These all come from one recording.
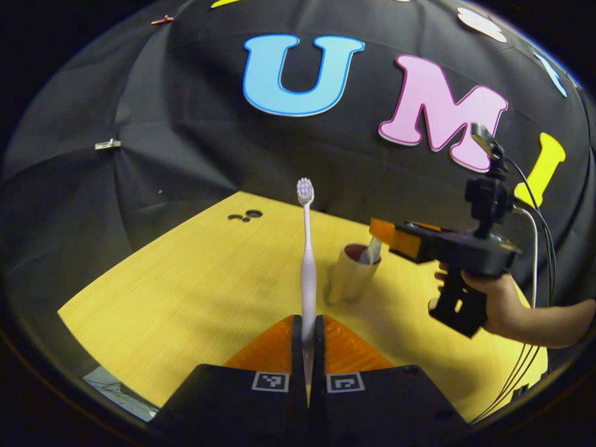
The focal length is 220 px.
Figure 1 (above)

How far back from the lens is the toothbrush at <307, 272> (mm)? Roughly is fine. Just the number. 143
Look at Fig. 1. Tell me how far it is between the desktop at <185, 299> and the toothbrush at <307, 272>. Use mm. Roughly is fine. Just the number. 280
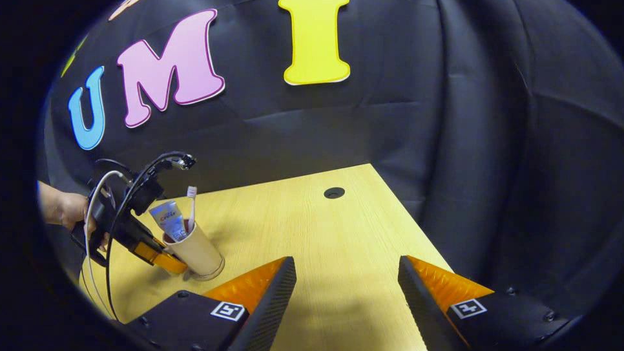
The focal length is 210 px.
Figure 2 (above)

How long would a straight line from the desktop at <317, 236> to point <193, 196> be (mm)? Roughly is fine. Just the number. 238
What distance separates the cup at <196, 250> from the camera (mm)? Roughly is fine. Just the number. 285
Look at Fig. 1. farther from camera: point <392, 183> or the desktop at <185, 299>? point <392, 183>
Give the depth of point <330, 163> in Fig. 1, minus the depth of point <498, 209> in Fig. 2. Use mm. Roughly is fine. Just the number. 204
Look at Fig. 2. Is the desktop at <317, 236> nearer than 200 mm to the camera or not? no
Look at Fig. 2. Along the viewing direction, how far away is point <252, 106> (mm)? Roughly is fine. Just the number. 501
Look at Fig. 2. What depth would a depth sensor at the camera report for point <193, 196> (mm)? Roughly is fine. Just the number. 307
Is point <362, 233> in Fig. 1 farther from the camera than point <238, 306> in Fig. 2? yes
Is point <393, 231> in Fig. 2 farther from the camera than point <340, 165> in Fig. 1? no
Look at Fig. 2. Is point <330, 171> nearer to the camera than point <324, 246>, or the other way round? point <324, 246>
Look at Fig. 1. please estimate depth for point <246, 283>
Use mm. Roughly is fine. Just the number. 374
